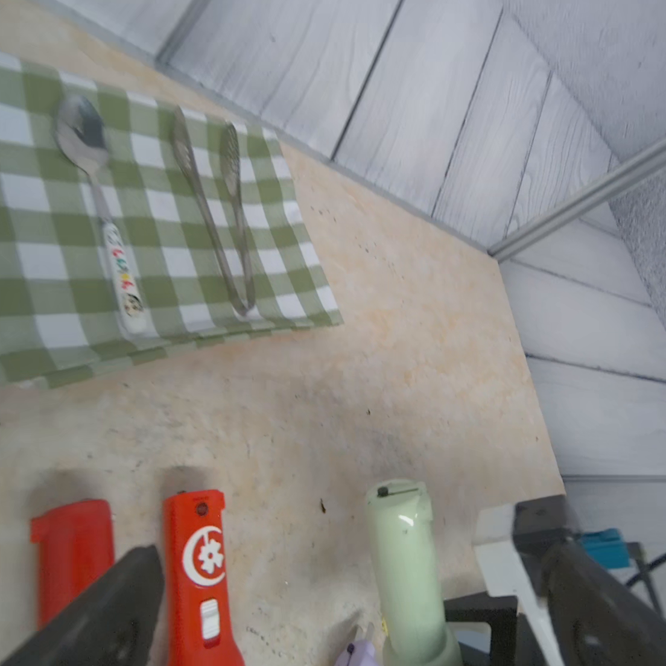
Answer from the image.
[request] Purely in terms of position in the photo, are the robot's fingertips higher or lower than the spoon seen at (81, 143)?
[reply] lower
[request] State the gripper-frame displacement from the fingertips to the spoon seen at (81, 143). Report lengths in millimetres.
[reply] 195 millimetres left, 68 millimetres up and 266 millimetres forward
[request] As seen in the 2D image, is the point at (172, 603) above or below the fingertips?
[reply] below
